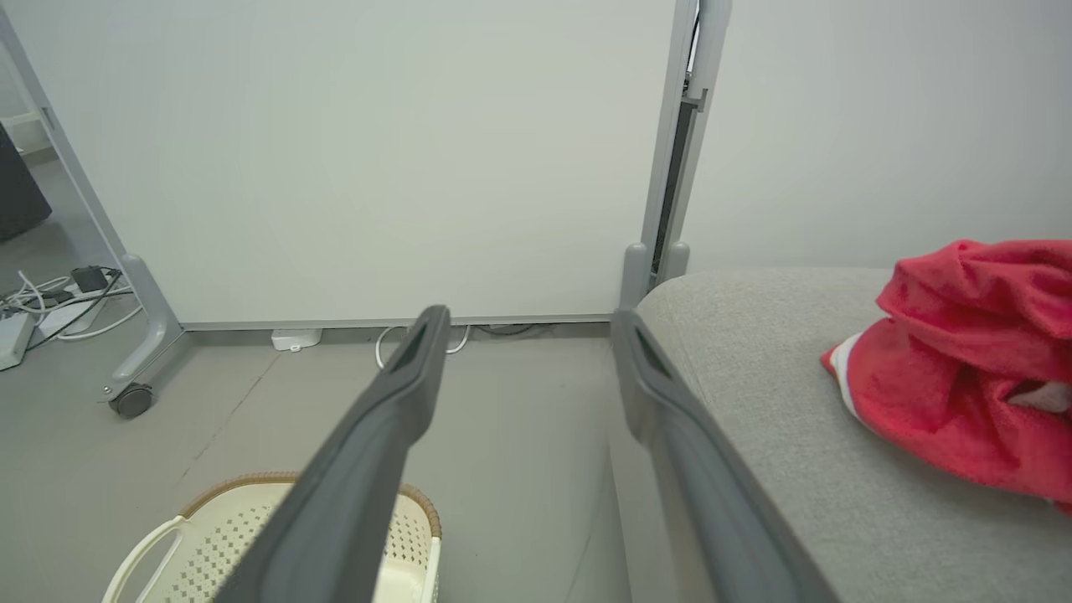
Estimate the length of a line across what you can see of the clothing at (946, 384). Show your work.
Real size ≈ 12.2 cm
Edges: (946, 246), (946, 471)
Size in pixels = 471 - 246 = 225 px
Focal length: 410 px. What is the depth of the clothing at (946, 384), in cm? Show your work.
Distance from the camera = focal length * real size / size in pixels = 410 * 12.2 / 225 = 22.2 cm
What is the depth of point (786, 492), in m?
0.244
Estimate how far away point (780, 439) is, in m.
0.272
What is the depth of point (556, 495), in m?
0.613
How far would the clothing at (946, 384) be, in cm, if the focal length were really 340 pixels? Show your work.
Distance from the camera = focal length * real size / size in pixels = 340 * 12.2 / 225 = 18.4 cm
